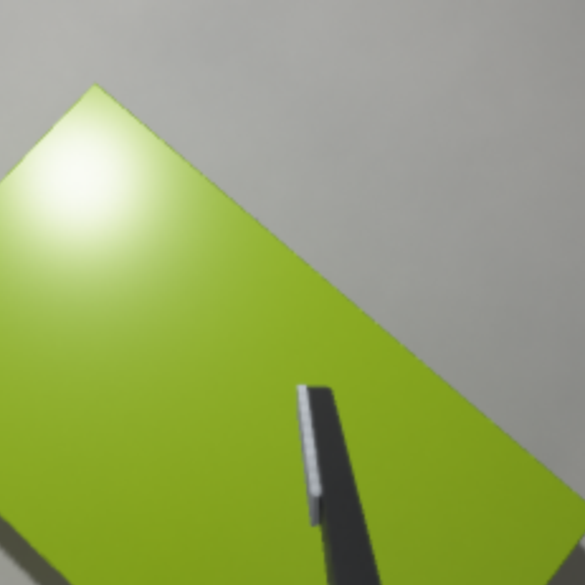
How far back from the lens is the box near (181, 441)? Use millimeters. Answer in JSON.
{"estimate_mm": 363}
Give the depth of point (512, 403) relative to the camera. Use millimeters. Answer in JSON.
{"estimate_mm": 441}
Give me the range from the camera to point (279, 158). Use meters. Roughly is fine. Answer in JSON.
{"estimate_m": 0.45}
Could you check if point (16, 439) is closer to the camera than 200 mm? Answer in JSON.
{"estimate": false}
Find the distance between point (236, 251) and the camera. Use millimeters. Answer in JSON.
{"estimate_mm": 374}
